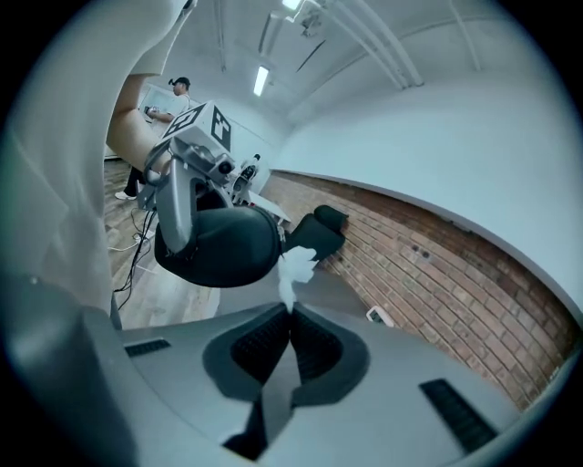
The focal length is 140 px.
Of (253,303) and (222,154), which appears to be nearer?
(222,154)

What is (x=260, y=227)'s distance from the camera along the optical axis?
98mm

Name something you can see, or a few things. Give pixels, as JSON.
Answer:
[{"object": "white pull tag", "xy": [289, 269]}, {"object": "black glasses case", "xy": [219, 244]}]

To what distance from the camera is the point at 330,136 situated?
1.647 metres

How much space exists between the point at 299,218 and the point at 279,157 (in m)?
2.669

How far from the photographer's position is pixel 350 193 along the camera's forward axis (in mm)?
1183

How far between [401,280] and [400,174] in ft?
2.113

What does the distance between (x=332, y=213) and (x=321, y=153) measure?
41.56 inches

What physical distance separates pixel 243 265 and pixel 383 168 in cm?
110.7

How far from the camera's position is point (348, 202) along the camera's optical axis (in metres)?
1.166

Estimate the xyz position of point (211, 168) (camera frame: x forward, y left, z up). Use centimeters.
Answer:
(14.9, 10.2, 8.2)

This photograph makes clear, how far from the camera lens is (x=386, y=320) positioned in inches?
19.45

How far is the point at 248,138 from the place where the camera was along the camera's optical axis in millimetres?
3468

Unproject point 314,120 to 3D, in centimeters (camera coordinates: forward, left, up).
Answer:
(249.0, -48.2, 245.8)

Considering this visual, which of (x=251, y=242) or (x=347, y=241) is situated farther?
(x=347, y=241)

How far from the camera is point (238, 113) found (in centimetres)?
304.1

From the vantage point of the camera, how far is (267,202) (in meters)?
2.130

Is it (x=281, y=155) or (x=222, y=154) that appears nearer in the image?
(x=222, y=154)
